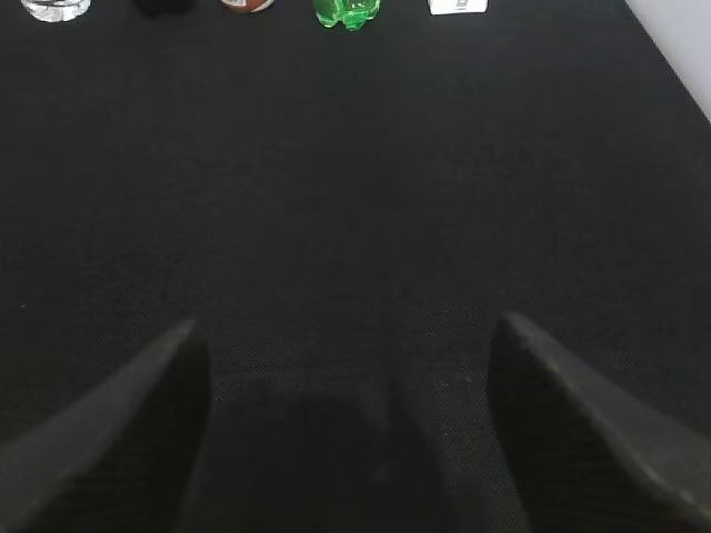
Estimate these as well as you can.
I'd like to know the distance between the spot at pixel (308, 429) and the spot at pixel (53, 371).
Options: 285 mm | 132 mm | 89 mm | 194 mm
132 mm
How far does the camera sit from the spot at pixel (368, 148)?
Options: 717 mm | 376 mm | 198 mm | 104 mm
376 mm
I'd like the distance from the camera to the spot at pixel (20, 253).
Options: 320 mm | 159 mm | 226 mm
320 mm
